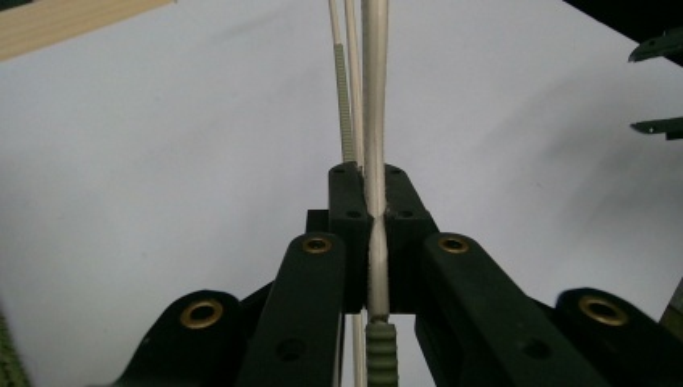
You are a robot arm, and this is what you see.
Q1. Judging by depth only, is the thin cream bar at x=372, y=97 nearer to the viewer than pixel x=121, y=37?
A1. Yes

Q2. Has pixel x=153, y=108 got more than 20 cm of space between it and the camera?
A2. Yes

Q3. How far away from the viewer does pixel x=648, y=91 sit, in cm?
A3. Approximately 37.5 cm

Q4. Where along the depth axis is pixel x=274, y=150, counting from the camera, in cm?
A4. Approximately 27.7 cm

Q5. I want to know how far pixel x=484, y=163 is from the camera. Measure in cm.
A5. Approximately 29.7 cm

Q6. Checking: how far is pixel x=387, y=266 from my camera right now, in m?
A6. Approximately 0.087 m

